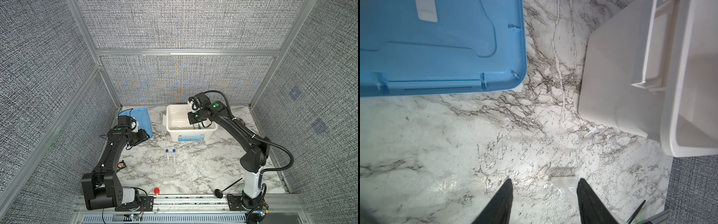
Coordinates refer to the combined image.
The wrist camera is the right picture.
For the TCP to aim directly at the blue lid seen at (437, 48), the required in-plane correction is 5.4in to the left and 3.4in up.
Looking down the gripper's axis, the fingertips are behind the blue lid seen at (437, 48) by 4.8in.
